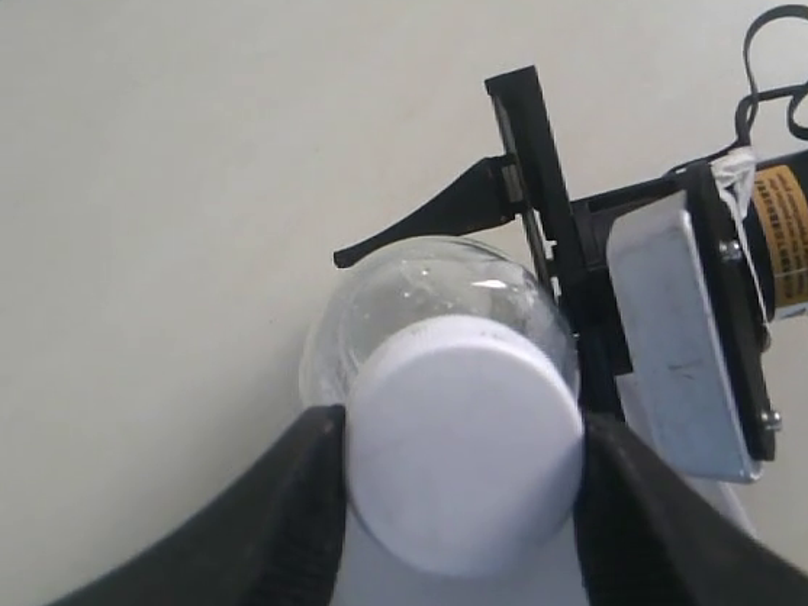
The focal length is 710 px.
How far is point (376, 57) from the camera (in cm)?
38.5
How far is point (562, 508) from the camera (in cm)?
10.3
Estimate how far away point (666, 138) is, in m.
0.377
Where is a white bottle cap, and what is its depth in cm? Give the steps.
Position in the image: (466, 447)
Edge pixels: (464, 316), (464, 576)
Apparent size = 576 - 316 = 260 px
True size ≈ 3.7 cm
Depth = focal length * true size / apparent size = 710 * 3.7 / 260 = 10.1 cm
